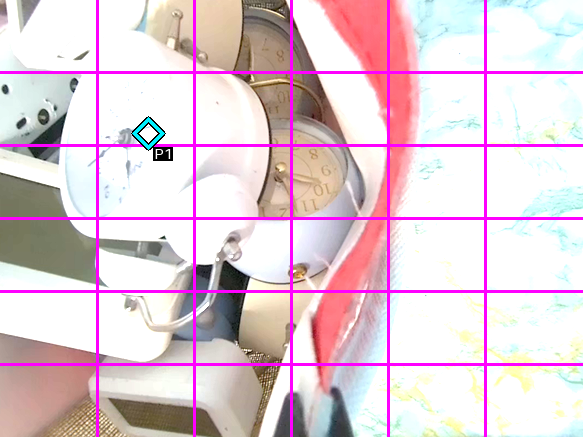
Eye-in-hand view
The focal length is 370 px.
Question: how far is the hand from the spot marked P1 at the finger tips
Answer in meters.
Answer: Roughly 0.097 meters

